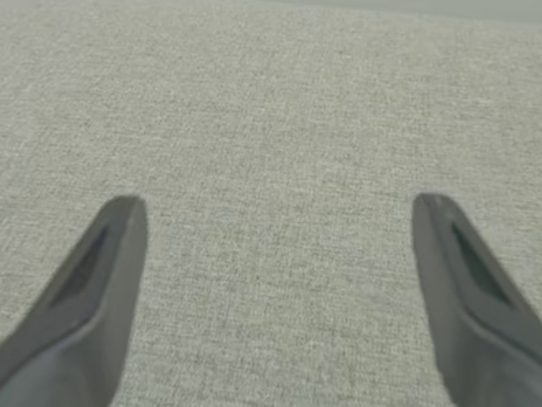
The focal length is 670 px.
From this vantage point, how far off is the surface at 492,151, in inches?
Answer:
Looks like 11.1 inches.
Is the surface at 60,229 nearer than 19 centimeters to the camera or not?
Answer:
No
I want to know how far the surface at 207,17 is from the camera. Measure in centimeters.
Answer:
Around 39.6 centimeters.
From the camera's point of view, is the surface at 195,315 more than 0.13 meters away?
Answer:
Yes
